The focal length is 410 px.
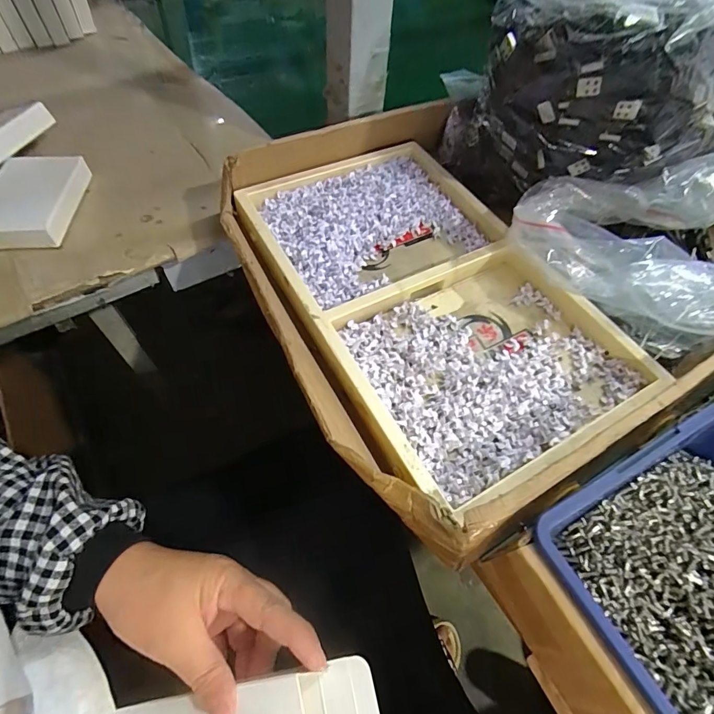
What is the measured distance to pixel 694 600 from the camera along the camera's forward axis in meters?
0.20

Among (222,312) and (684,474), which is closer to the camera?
(684,474)

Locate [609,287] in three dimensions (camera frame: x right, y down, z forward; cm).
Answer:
(17.4, -4.8, 28.0)

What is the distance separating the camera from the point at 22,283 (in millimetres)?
335

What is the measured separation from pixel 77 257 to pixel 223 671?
0.34m

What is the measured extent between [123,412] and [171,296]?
350 mm

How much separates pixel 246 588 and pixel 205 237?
0.29 m

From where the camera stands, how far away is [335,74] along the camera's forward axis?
358 mm

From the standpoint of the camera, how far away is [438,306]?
12.88 inches

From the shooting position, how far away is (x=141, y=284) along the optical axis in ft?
1.21

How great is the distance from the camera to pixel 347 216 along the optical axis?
35.1cm

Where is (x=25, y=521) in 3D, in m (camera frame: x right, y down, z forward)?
(-0.194, 0.096, 0.237)

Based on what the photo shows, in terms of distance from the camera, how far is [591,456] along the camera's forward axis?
0.21m

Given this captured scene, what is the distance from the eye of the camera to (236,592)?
9.39 inches

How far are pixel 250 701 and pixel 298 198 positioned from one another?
365 mm

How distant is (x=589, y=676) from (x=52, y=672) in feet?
1.00

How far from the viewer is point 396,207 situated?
0.37 meters

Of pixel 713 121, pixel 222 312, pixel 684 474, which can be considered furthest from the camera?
pixel 222 312

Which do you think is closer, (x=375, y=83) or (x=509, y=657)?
(x=375, y=83)

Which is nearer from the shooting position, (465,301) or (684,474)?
(684,474)

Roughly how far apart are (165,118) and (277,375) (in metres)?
0.79

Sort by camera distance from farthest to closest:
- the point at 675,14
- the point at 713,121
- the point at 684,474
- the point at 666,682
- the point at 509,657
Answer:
the point at 509,657
the point at 713,121
the point at 675,14
the point at 684,474
the point at 666,682

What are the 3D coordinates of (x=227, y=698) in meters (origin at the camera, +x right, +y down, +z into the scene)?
(-0.070, 0.184, 0.218)
